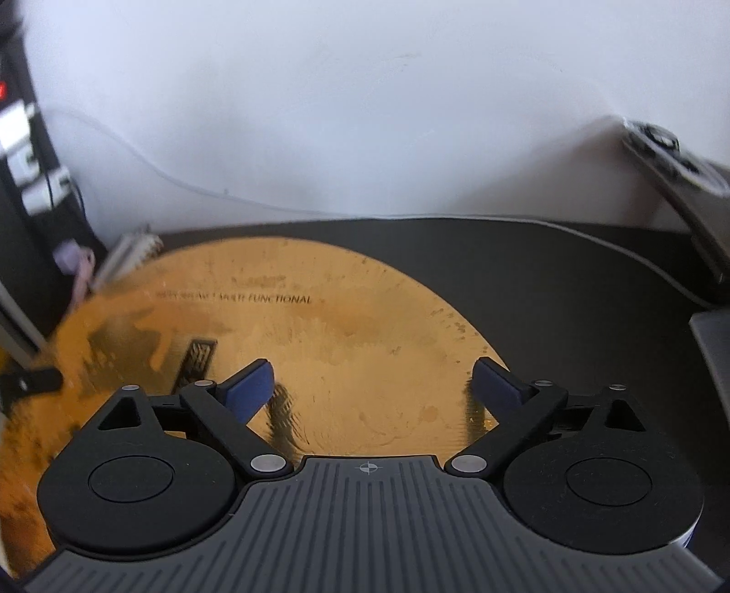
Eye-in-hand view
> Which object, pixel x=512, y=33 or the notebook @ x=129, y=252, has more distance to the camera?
The notebook @ x=129, y=252.
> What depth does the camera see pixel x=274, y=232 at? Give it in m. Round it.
Approx. 0.39 metres.
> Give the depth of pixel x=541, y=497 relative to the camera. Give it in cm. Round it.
Approx. 5 centimetres.
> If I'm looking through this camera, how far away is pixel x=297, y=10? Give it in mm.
Approx. 220 millimetres.
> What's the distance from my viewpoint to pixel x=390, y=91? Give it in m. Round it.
Approx. 0.28 metres.
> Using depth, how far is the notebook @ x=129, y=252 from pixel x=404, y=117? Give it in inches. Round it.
Approx. 15 inches.
